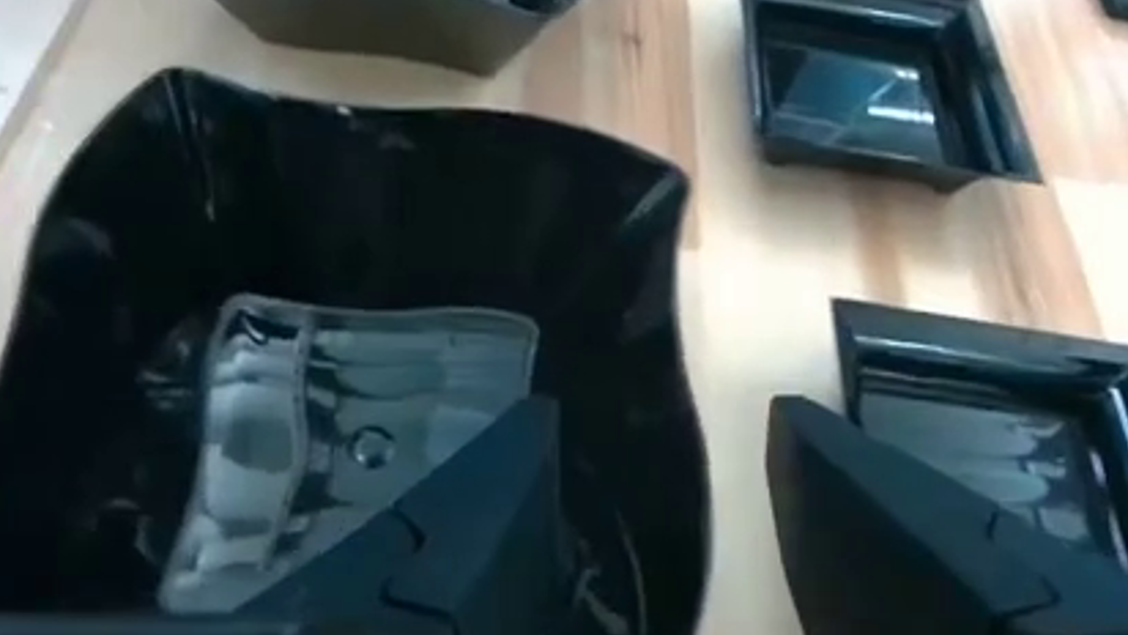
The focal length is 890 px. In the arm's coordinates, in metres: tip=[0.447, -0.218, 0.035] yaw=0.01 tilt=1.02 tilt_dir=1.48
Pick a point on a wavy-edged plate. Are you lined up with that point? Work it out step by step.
Wavy-edged plate: at (313, 379)
Spot straight below the gripper: (668, 448)
Error right in the picture ≈ -0.049 m
Error up in the picture ≈ 0.020 m
Picture right, in the arm's axes = (cos(yaw), sin(yaw)) = (cos(0.01), sin(0.01)) = (1.000, 0.010)
Picture up, in the arm's axes = (-sin(yaw), cos(yaw)) = (-0.010, 1.000)
Move = error right * picture right + error up * picture up = -0.049 * (1.000, 0.010) + 0.020 * (-0.010, 1.000) = (-0.049, 0.020) m
New position = tip + move = (0.447, -0.218) + (-0.049, 0.020) = (0.398, -0.198) m
Length of the move = sqrt((-0.049)^2 + 0.020^2) = 0.053 m
Lined up (within 0.02 m)? 0.053 >= 0.02, so no
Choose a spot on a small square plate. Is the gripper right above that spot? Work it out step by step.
Small square plate: at (995, 469)
Spot straight below the gripper: (668, 448)
Error right in the picture ≈ 0.067 m
Error up in the picture ≈ 0.018 m, after correcting for the viewing angle (in raw pixels, the point is below the landing spot)
Picture right, in the arm's axes = (cos(yaw), sin(yaw)) = (cos(0.01), sin(0.01)) = (1.000, 0.010)
Picture up, in the arm's axes = (-sin(yaw), cos(yaw)) = (-0.010, 1.000)
Move = error right * picture right + error up * picture up = 0.067 * (1.000, 0.010) + 0.018 * (-0.010, 1.000) = (0.067, 0.019) m
New position = tip + move = (0.447, -0.218) + (0.067, 0.019) = (0.514, -0.199) m
Length of the move = sqrt(0.067^2 + 0.019^2) = 0.070 m
Lined up (within 0.02 m)? 0.070 >= 0.02, so no
